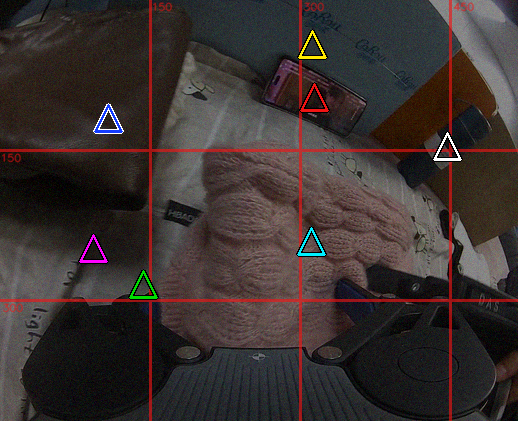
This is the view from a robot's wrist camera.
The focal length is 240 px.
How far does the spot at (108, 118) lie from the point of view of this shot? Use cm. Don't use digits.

ten centimetres

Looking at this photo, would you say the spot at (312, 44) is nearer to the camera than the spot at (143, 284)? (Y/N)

N

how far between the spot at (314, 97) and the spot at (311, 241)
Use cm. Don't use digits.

twenty-six centimetres

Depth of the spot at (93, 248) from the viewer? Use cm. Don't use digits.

thirteen centimetres

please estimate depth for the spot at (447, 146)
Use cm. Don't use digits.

thirty-three centimetres

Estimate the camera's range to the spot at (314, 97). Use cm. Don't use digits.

thirty centimetres

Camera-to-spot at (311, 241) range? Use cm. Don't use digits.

thirteen centimetres

